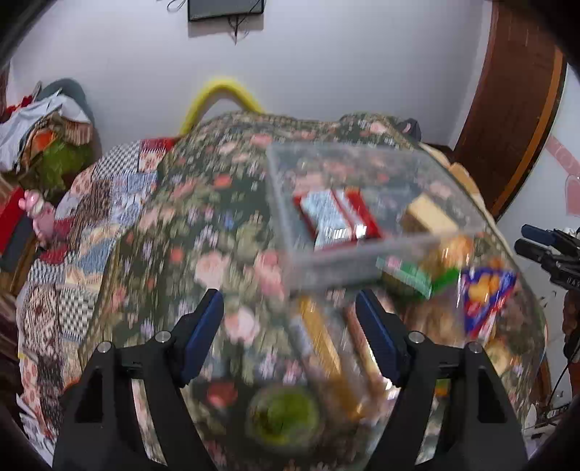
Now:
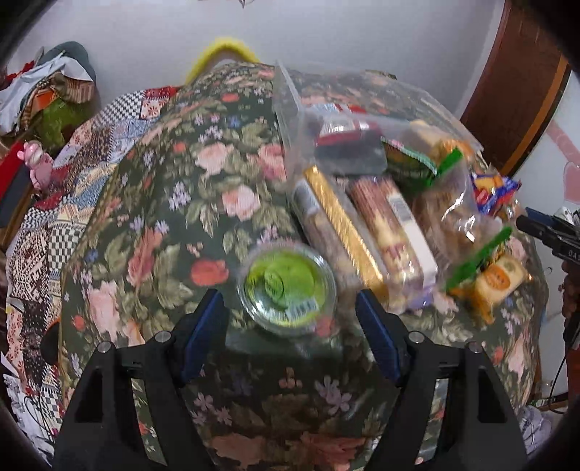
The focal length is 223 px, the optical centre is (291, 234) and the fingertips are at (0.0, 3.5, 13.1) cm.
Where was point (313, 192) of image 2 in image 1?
[307, 332]
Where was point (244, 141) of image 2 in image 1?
[240, 249]
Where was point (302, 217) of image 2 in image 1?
[298, 348]
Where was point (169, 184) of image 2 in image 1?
[173, 303]
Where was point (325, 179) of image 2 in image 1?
[319, 314]
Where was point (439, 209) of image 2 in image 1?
[428, 329]
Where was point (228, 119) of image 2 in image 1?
[222, 215]
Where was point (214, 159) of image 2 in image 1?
[212, 273]
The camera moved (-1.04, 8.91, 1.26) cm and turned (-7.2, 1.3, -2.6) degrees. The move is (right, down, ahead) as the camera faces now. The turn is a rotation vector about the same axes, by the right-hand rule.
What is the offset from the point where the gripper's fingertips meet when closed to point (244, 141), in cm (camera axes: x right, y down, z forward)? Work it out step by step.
Match in image 1: (240, 249)
Lens distortion: too large to triangulate
Depth by eye ≈ 23.5 cm
Right of the camera ≈ -5.3 cm
Down from the camera ≈ -10.5 cm
Offset = (right, down, depth) - fingertips = (-5.3, -10.5, 23.5) - (0.0, 3.5, 13.1) = (-5.3, -14.0, 10.4) cm
Would closing now pinch that exact spot? no
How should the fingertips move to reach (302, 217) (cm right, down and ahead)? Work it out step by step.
Match in image 1: (298, 348)
Lens distortion: too large to triangulate
Depth by eye ≈ 17.0 cm
Right of the camera = (x - centre x) · depth / focal length = (302 - 291) · 17.0 / 223 = 0.8 cm
Down from the camera = (y - centre y) · depth / focal length = (217 - 234) · 17.0 / 223 = -1.3 cm
Offset = (right, down, depth) - fingertips = (0.8, -1.3, 17.0) - (0.0, 3.5, 13.1) = (0.8, -4.8, 3.9) cm
Would closing now pinch that exact spot? no
